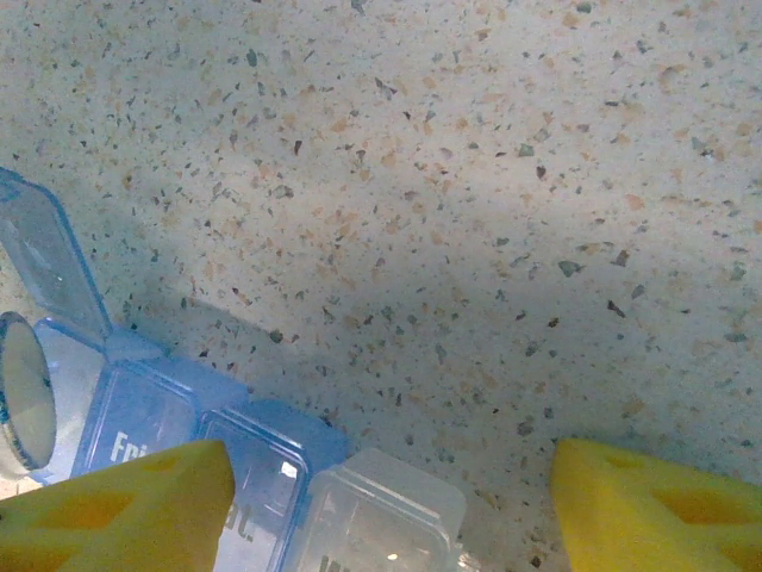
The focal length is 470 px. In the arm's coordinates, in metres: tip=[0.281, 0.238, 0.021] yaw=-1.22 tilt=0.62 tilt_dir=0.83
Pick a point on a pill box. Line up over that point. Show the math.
Pill box: at (155, 417)
Where the gripper would land: (389, 464)
Gap right in the picture ≈ -0.053 m
Gap up in the picture ≈ 0.008 m
Picture right, in the arm's axes = (cos(yaw), sin(yaw)) = (cos(-1.22), sin(-1.22)) = (0.344, -0.939)
Picture up, in the arm's axes = (-sin(yaw), cos(yaw)) = (0.939, 0.344)
Move = gap right · picture right + gap up · picture up = -0.053 · (0.344, -0.939) + 0.008 · (0.939, 0.344) = (-0.011, 0.053) m
Goal = tip + move = (0.281, 0.238) + (-0.011, 0.053) = (0.270, 0.291) m
Length of the move = √((-0.011)² + 0.053²) = 0.054 m
Lined up before moving (within 0.02 m)? 0.054 ≥ 0.02, so no
